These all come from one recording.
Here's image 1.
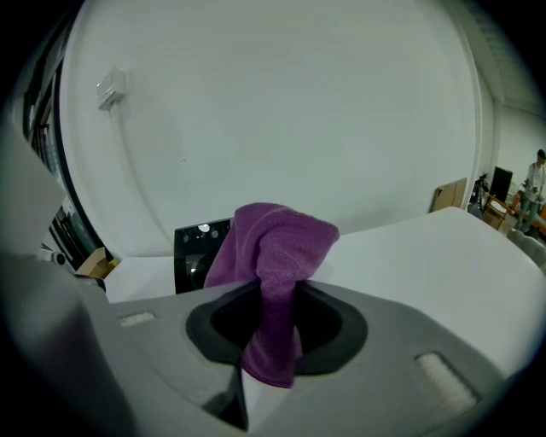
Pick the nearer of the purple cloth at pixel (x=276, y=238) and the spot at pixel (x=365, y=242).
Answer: The purple cloth at pixel (x=276, y=238).
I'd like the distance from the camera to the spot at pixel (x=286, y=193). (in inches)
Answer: About 11.8 inches.
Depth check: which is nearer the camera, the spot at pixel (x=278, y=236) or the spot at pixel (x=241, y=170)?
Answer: The spot at pixel (x=278, y=236).
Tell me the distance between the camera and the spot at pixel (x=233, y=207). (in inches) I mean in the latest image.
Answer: About 11.9 inches.
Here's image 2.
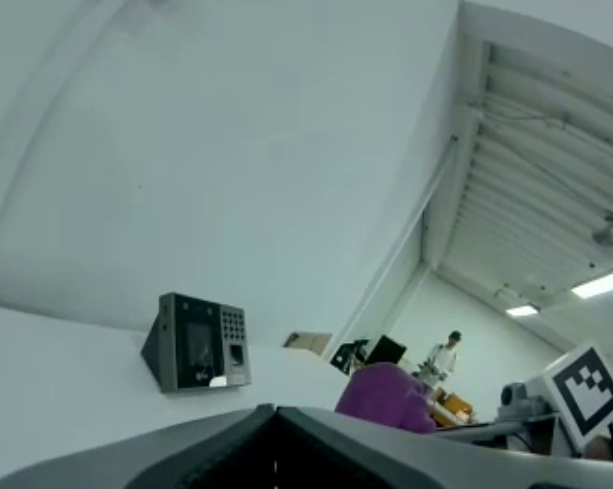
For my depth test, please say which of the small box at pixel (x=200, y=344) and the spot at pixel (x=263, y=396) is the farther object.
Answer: The spot at pixel (x=263, y=396).
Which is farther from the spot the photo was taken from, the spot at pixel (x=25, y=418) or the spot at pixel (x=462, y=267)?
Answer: The spot at pixel (x=462, y=267).
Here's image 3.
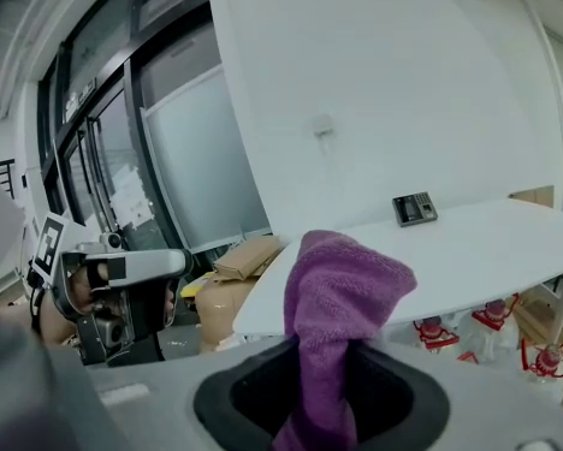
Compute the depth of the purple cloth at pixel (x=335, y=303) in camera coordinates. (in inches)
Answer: About 3.4 inches.
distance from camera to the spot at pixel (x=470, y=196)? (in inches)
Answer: About 27.0 inches.
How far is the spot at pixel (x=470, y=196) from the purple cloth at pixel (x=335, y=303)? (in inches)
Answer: About 47.3 inches.
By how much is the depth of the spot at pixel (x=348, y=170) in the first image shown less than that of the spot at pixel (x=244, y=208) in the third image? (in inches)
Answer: 41.7 inches.
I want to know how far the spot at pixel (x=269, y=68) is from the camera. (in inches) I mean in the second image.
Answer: About 19.4 inches.
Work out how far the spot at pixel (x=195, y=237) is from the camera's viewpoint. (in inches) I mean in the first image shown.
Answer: About 5.8 inches.
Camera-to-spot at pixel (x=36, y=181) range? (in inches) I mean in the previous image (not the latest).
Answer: About 10.2 inches.
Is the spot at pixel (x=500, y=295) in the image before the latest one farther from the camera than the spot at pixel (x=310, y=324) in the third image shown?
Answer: Yes.
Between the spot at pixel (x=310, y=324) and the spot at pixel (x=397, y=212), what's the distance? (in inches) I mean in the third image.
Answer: About 28.5 inches.
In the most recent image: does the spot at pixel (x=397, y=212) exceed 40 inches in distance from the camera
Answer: No.
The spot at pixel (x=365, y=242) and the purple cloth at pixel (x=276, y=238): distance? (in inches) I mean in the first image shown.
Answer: About 7.9 inches.
